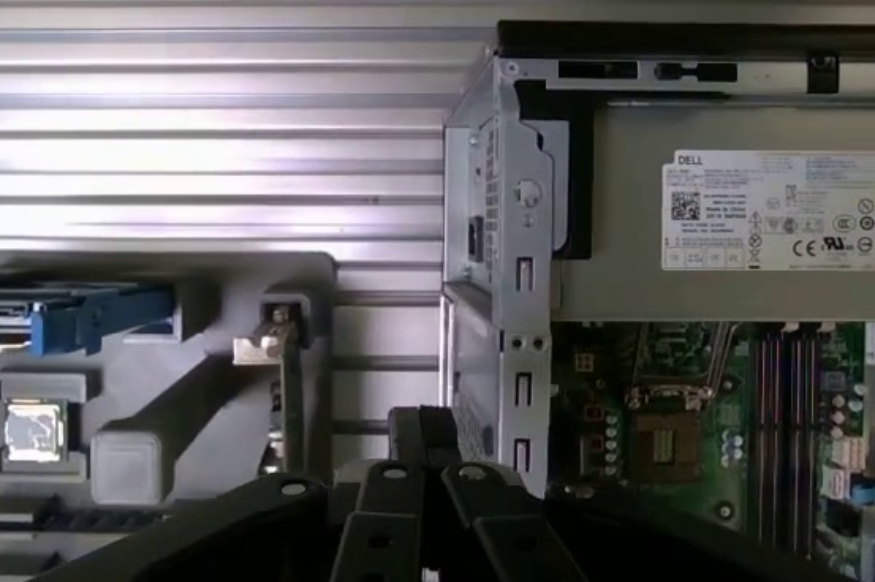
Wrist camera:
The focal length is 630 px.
Can you estimate how wide the small square silver processor chip actually is? -> roughly 35 millimetres
